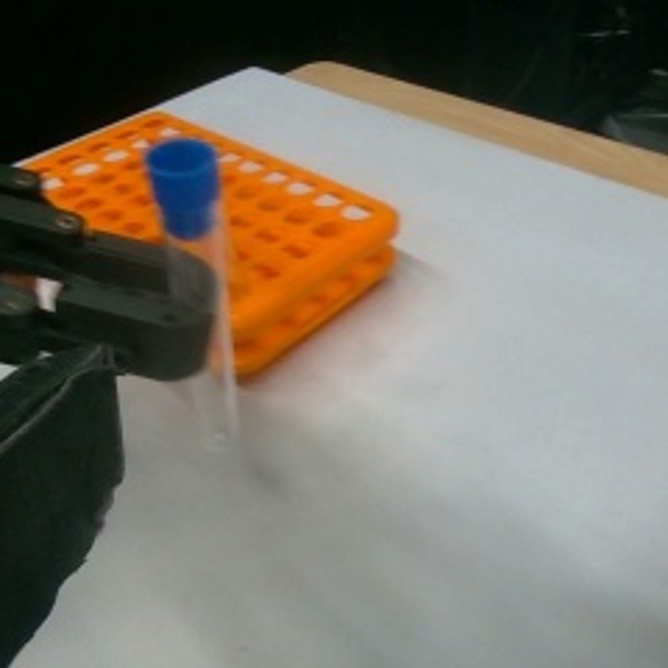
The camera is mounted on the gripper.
[request] Please tell me the depth of the orange rack as seen from the camera.
[reply] 323 mm
[request] To grasp the blue cap, what opening width is needed?
[reply] 15 mm
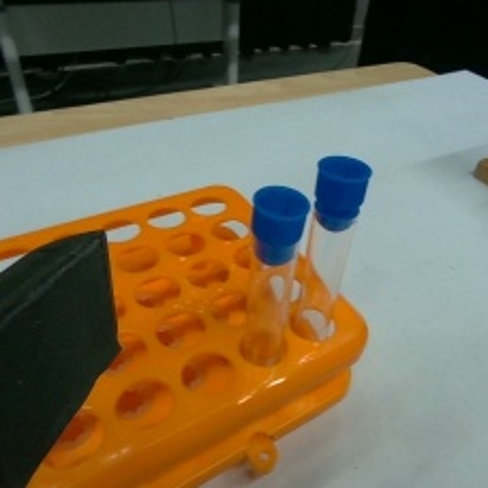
[request] Please tell me the depth of the orange rack located at (185, 414) as seen from the camera.
[reply] 148 mm
